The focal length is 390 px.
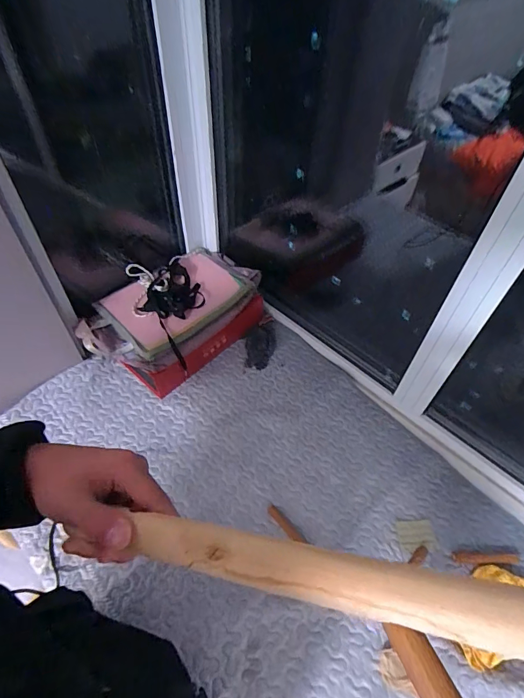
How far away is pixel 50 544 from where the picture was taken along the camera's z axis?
0.689 metres

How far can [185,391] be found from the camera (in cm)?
90.0

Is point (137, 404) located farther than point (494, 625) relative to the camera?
Yes

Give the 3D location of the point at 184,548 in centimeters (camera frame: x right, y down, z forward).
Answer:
(-5.1, 13.2, 25.7)

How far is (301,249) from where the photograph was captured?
107.3 cm

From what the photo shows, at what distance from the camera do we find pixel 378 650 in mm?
607

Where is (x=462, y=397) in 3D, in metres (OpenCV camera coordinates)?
(0.445, 0.109, 0.846)

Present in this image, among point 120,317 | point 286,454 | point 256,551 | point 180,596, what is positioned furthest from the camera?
point 120,317

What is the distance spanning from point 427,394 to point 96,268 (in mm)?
857

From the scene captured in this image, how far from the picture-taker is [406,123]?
2.240 metres

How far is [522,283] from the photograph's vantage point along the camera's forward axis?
104.7 centimetres

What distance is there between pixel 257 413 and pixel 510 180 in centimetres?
62.1

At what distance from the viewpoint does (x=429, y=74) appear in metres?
2.051

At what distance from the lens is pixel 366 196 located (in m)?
1.477

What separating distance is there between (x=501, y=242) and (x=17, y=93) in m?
1.686

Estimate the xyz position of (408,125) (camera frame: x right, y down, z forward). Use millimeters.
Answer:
(868, -1322, 2263)

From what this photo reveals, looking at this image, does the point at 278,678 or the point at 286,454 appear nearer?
the point at 278,678

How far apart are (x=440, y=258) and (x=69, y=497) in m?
1.252

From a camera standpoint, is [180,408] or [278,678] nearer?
[278,678]

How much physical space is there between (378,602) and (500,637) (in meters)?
0.054

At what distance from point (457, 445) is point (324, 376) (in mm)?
318

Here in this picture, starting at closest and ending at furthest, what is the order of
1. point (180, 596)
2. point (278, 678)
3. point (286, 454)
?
point (278, 678), point (180, 596), point (286, 454)

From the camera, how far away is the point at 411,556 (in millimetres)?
704
